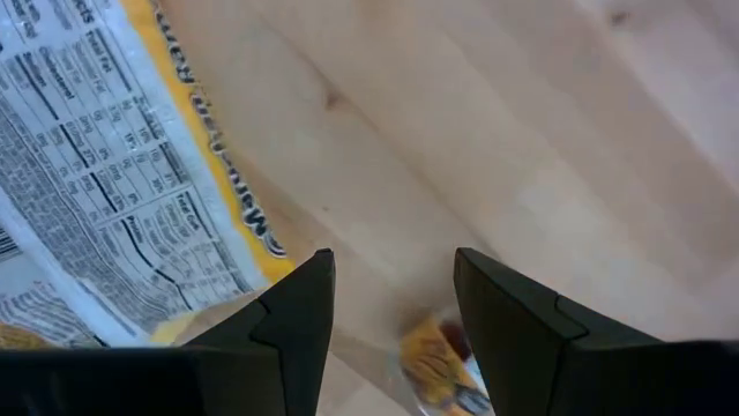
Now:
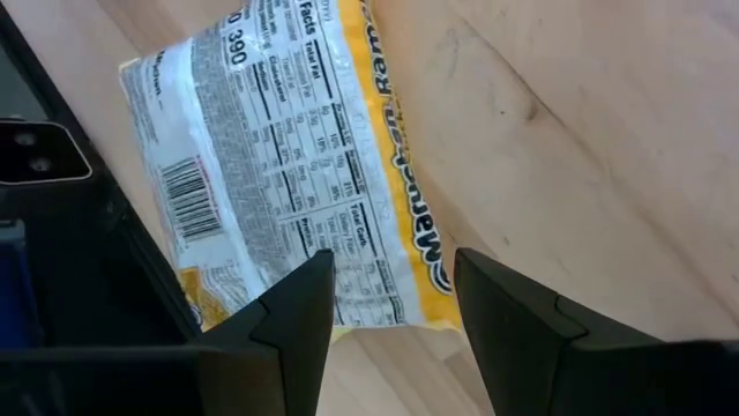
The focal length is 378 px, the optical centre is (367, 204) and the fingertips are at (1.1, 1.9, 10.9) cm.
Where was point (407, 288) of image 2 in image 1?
[245, 262]
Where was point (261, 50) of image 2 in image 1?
[24, 39]
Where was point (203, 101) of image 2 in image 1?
out of view
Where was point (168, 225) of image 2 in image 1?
out of view
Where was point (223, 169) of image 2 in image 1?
[3, 182]
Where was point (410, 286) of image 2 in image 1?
[248, 259]
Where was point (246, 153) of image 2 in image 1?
[33, 159]
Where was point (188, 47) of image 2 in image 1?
out of view
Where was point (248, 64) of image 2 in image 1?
[9, 56]
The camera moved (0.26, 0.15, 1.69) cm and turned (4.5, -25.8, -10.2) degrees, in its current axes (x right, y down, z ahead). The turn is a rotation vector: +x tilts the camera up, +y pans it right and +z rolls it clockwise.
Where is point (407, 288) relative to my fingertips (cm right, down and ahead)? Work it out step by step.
In image 1: (245, 262)
Lens distortion: small
With the camera's turn undone = (245, 262) rotated by (-4.5, 25.8, 10.2) degrees = (408, 283)
Shift in y = 283 − 288 = -5 px, too small to triangulate
Estimated depth ≈ 12.5 cm
Right of the camera = (x − centre x) × depth ÷ focal length = (407 − 367) × 12.5 ÷ 378 = 1.3 cm
Down from the camera = (y − centre y) × depth ÷ focal length = (288 − 204) × 12.5 ÷ 378 = 2.8 cm
Offset = (right, down, depth) − fingertips = (1.3, 2.8, 12.5) − (1.1, 1.9, 10.9) = (0.2, 0.9, 1.6) cm
Would the fingertips close on that exact spot? maybe
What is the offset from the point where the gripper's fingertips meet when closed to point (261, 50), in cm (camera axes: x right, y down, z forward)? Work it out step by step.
In image 1: (24, 39)
Lens distortion: small
With the camera's turn undone = (24, 39) rotated by (-4.5, 25.8, 10.2) degrees = (282, 73)
Shift in y = 73 − 50 = 23 px
Pixels from centre = 73 − 204 = -131 px
Depth = (focal length × move down − pixels from centre × move ahead) ÷ shift = (378 × 0.15 − (-131) × 1.69) ÷ 23 = (56.7 − (-221.39)) ÷ 23 = 278.09 ÷ 23 = 12.1 cm
Right of the camera = (x − centre x) × depth ÷ focal length = (261 − 367) × 12.1 ÷ 378 = -3.4 cm
Down from the camera = (y − centre y) × depth ÷ focal length = (50 − 204) × 12.1 ÷ 378 = -4.9 cm
Offset = (right, down, depth) − fingertips = (-3.4, -4.9, 12.1) − (1.1, 1.9, 10.9) = (-4.5, -6.8, 1.2) cm
Would the fingertips close on that exact spot? no
